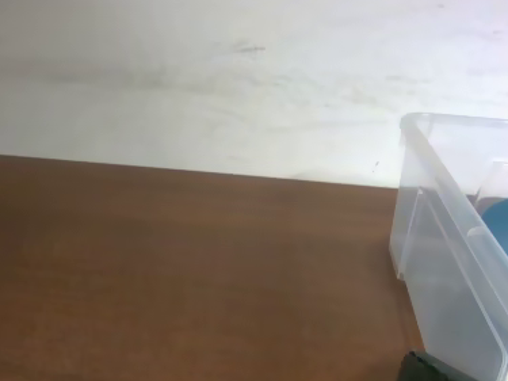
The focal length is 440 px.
Is the container near x=480, y=160 on the left or right of the gripper as seen in the photo?
Right.
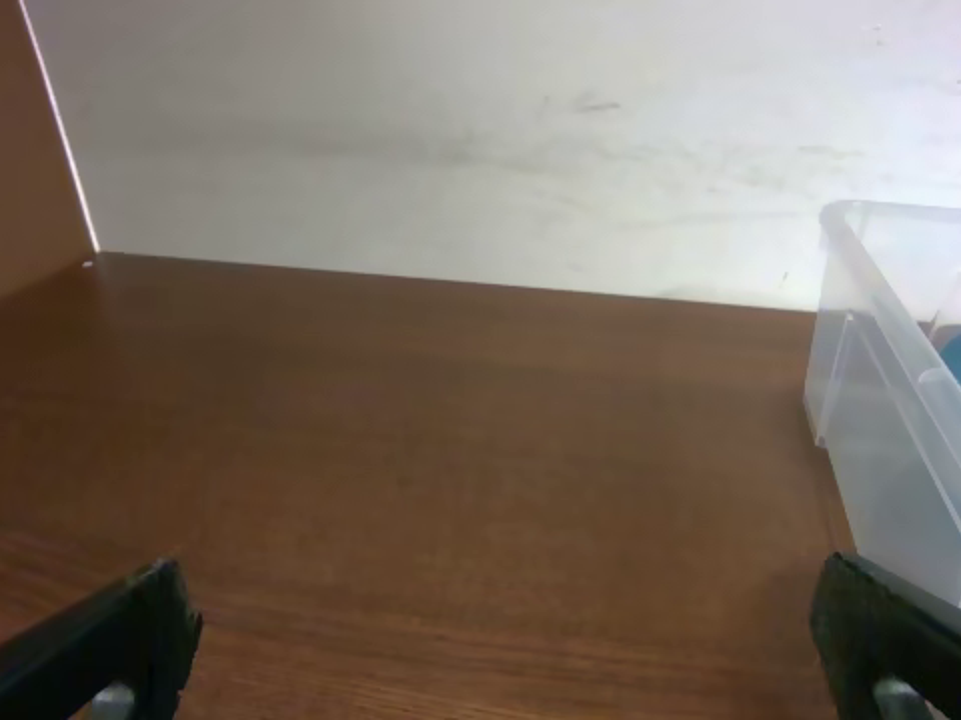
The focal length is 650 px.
Is the container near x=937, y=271 on the left or right of the gripper as seen in the photo?
Right.
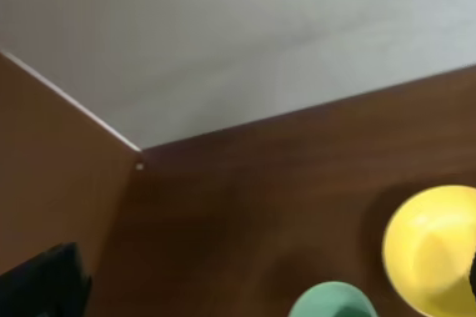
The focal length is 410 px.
Is the yellow bowl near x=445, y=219 on the left or right of the gripper as seen in the photo?
Right.
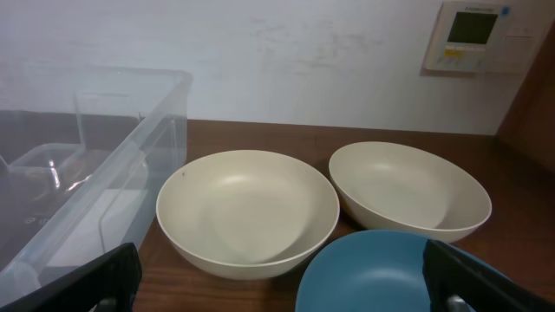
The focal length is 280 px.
Is the blue bowl near x=362, y=276 on the left or right of the gripper as seen in the photo?
Right.
